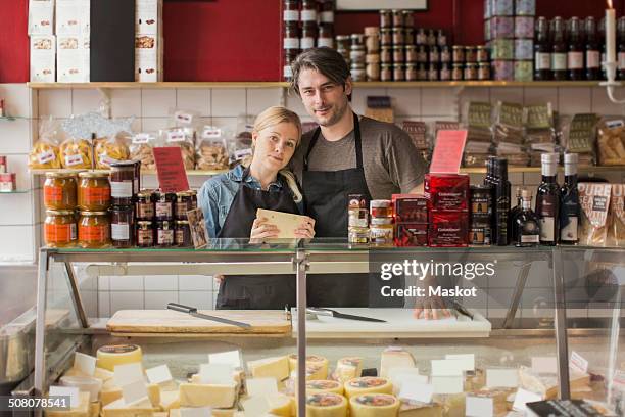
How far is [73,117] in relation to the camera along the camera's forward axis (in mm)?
5074

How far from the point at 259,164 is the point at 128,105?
7.40 ft

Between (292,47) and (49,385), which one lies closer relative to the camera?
(49,385)

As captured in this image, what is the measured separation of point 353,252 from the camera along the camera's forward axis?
7.79 ft

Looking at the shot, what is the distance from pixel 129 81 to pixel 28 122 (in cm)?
74

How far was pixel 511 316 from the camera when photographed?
101 inches

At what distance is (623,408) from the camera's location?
8.00 ft

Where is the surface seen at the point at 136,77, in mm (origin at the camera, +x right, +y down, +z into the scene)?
(-1049, -781, 4957)

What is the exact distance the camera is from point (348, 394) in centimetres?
249

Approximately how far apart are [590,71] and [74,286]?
3.52 m

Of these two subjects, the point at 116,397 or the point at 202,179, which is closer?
the point at 116,397

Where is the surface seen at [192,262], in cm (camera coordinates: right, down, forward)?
(-35, 16, 242)

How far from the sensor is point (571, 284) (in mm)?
2422

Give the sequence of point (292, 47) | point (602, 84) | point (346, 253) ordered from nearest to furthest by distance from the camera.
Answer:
point (346, 253), point (602, 84), point (292, 47)

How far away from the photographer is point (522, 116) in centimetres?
505

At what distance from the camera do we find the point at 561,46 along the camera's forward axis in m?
4.93

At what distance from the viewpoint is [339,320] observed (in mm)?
2592

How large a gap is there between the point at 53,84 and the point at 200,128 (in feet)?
2.96

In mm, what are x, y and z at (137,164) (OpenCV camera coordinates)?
(-529, -134, 2516)

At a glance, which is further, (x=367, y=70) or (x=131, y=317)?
(x=367, y=70)

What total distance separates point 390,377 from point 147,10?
125 inches

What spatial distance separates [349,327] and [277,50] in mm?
2989

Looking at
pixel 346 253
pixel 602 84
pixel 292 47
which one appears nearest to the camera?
pixel 346 253
